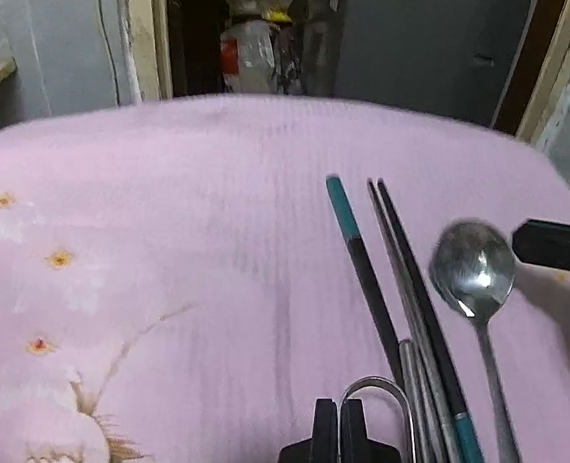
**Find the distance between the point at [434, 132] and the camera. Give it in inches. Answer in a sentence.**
The point at [434, 132] lies at roughly 10.5 inches from the camera.

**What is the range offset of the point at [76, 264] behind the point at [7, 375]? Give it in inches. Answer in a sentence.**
From the viewpoint, the point at [76, 264] is farther than the point at [7, 375] by approximately 1.6 inches.

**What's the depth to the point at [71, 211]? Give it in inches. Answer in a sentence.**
The point at [71, 211] lies at roughly 7.7 inches from the camera.

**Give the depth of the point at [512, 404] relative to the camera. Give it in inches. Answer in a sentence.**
In camera coordinates, the point at [512, 404] has a depth of 5.0 inches.

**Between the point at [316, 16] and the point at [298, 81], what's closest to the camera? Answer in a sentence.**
From the camera's viewpoint, the closer of the point at [316, 16] and the point at [298, 81] is the point at [316, 16].

